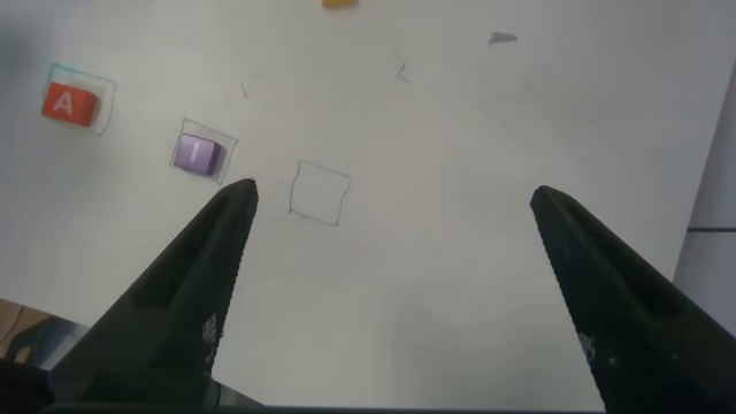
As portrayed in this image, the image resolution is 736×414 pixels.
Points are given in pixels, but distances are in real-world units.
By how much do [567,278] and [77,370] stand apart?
0.114 m

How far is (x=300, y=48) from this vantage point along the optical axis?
345 mm

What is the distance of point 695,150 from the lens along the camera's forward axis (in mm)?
375

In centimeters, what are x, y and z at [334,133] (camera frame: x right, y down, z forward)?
(-2.9, -7.2, 34.6)

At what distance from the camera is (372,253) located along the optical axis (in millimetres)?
346

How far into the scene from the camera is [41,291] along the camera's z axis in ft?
1.052

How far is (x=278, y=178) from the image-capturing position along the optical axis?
0.341 m

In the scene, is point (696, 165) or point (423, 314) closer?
point (423, 314)

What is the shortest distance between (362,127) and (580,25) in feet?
0.794

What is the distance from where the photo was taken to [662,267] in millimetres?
370

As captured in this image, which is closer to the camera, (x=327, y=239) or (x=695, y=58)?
(x=327, y=239)

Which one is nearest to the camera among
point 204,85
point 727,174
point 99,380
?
point 99,380

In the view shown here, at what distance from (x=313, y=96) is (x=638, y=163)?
1.075 feet

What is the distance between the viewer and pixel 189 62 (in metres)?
0.337

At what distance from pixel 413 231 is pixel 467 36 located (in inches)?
7.71

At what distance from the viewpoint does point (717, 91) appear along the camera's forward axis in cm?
37.9

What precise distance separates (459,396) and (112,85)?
16.72 inches

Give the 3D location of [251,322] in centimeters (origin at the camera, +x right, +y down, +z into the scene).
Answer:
(-10.3, 10.0, 33.5)

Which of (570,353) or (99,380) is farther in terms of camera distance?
(570,353)

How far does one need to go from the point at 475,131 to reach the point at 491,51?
8.1 centimetres

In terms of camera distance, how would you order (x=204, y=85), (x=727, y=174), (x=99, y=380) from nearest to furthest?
(x=99, y=380)
(x=204, y=85)
(x=727, y=174)

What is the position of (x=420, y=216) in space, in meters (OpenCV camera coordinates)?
(0.051, 0.005, 0.350)

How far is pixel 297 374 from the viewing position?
1.104 ft
